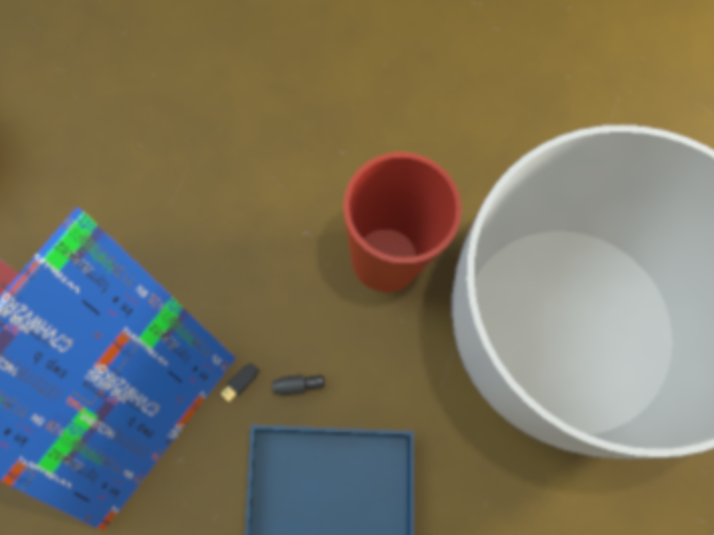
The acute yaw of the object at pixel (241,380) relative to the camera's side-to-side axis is 47°.
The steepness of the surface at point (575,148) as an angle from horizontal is 88°.
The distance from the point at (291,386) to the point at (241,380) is 0.03m.
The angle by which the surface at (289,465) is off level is 0°.
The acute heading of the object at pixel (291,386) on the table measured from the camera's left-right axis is 8°.
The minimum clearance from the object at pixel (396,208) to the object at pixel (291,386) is 0.07m.
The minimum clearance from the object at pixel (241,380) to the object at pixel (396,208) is 0.09m.
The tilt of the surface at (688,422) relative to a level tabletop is 82°.
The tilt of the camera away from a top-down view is 16°.
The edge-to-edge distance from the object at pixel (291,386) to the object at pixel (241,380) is 0.01m.
